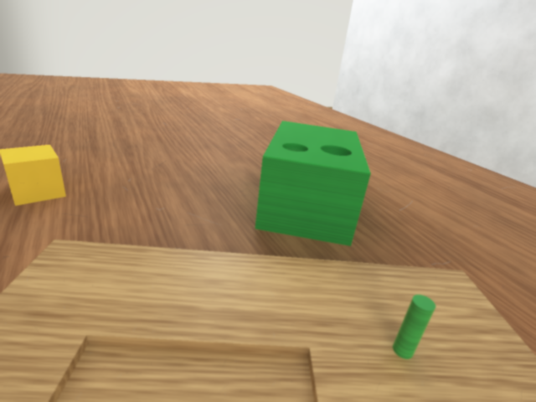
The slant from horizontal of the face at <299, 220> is 90 degrees.
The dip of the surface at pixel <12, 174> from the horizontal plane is 90 degrees.
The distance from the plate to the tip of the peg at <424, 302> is 1 in.
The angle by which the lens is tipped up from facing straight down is 63 degrees.
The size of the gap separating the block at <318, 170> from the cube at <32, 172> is 5 in.
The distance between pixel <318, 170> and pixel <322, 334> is 4 in.
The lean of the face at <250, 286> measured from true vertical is 90 degrees.
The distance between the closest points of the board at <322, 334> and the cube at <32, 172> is 3 in.
